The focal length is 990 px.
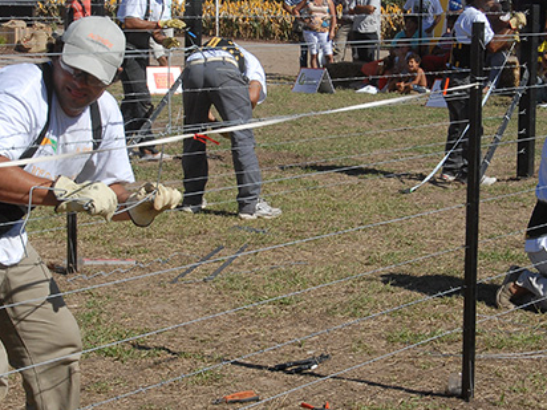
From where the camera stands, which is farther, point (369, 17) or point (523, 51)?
point (369, 17)

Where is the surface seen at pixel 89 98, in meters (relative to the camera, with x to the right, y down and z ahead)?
(-0.60, -0.35, 3.24)

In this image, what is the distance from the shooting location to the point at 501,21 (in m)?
9.48

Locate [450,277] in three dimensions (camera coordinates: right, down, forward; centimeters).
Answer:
(116, 48, 647)

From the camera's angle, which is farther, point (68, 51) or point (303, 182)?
point (303, 182)

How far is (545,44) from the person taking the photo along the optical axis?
15.0m

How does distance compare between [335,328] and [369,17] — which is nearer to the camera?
[335,328]

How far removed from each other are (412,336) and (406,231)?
7.81 feet

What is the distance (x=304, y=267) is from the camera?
22.0 feet

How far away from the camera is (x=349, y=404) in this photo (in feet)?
14.8

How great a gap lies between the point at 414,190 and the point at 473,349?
16.0 ft

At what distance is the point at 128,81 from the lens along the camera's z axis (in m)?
10.3

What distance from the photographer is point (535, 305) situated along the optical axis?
5.92 m

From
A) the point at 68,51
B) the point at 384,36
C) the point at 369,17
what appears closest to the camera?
the point at 68,51

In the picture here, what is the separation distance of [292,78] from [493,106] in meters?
5.66

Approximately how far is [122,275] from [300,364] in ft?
6.47

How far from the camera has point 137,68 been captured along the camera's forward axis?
407 inches

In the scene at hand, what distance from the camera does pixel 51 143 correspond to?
3275 mm

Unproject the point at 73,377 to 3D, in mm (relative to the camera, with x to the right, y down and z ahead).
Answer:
(-717, 620, 3559)

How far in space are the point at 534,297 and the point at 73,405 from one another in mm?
3222

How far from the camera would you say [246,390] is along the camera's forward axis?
4.64 m

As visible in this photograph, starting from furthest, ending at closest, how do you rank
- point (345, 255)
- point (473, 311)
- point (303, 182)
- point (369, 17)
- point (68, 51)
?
point (369, 17)
point (303, 182)
point (345, 255)
point (473, 311)
point (68, 51)

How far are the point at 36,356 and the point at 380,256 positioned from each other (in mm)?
3864
